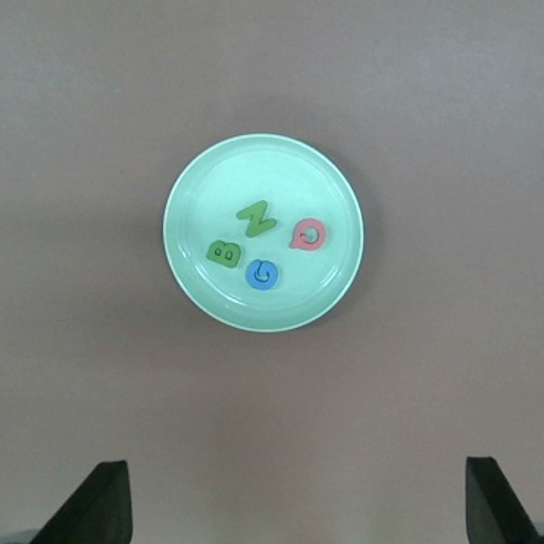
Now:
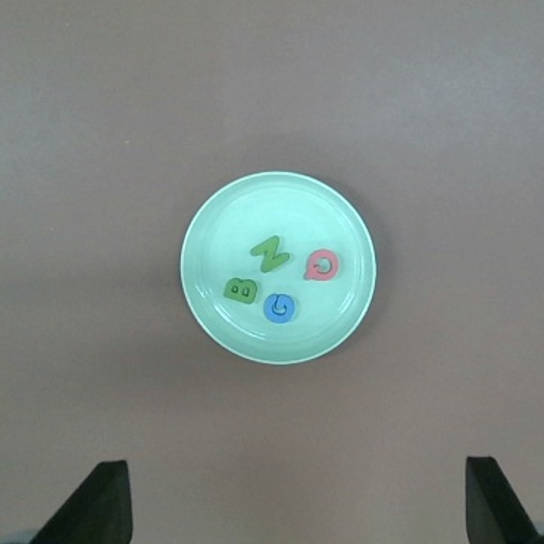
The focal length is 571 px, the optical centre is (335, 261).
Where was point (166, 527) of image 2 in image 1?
[134, 483]
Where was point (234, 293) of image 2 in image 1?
[217, 255]
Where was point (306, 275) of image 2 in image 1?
[292, 243]
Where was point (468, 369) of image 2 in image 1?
[448, 352]
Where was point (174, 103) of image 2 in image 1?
[168, 53]
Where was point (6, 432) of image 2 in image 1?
out of view
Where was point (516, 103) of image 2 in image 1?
[524, 83]
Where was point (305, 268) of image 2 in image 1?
[291, 236]
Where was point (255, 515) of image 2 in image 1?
[222, 478]
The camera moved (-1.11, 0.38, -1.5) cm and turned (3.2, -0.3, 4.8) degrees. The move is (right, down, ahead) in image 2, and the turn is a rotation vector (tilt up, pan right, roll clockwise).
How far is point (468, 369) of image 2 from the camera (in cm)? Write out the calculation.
Same point in image 1: (448, 352)
Lens distortion: small
Without the rotation = (448, 352) rotated by (-3.2, 0.3, -4.8) degrees = (461, 375)
Shift in x = 461 − 468 = -7 px, too small to triangulate
Depth ≈ 61.2 cm
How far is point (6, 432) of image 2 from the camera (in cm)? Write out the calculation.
Same point in image 1: out of view, so can't triangulate
Depth ≈ 64.1 cm
